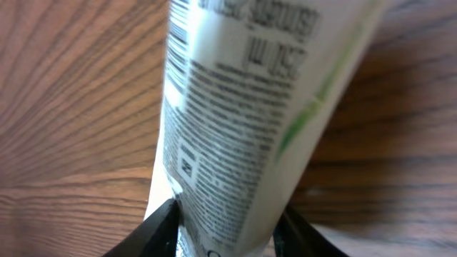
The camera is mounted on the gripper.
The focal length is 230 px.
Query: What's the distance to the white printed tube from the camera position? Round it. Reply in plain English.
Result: Along the camera's viewing axis, the white printed tube is 2 inches out.
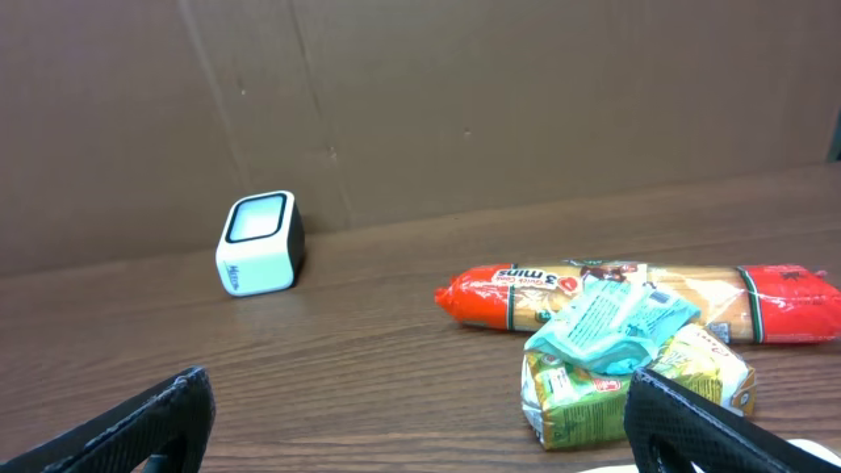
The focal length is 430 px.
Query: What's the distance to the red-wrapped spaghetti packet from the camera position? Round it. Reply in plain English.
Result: Along the camera's viewing axis, the red-wrapped spaghetti packet is 12 inches out.
